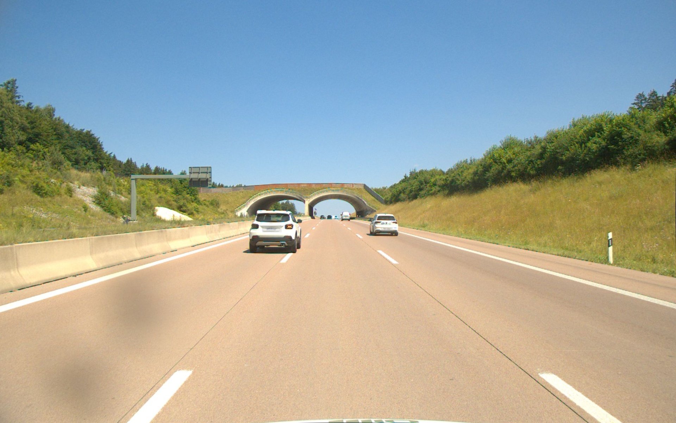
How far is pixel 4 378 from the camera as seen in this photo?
5221 mm

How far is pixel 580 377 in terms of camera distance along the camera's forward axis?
5.38 metres

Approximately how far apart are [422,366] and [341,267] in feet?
33.9

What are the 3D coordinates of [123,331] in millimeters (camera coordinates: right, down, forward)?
(-2843, 1511, 7326)

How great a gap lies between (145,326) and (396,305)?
13.3 ft

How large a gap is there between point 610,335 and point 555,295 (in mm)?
3673

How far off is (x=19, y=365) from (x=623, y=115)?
4308 centimetres

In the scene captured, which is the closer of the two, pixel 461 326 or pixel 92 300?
pixel 461 326

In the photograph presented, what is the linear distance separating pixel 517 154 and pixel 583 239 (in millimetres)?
39933

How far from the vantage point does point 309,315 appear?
850 cm

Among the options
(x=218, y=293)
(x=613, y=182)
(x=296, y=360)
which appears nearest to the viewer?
(x=296, y=360)

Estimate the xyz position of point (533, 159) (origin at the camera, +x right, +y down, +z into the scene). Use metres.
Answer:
(18.92, -4.60, 56.57)

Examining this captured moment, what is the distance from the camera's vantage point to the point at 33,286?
11.4m

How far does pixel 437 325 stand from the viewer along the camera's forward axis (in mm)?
7774

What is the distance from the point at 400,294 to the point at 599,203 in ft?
84.4

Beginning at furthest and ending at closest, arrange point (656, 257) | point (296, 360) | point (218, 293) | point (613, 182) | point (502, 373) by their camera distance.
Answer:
point (613, 182) → point (656, 257) → point (218, 293) → point (296, 360) → point (502, 373)

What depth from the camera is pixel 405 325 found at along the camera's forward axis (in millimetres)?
7791

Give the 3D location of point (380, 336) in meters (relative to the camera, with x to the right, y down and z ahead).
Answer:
(0.47, 1.54, 7.13)

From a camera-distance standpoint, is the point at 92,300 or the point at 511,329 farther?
the point at 92,300

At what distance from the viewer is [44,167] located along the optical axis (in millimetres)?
77050

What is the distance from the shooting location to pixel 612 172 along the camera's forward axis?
126 ft

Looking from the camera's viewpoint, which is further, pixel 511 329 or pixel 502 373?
pixel 511 329

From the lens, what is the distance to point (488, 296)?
34.9 ft
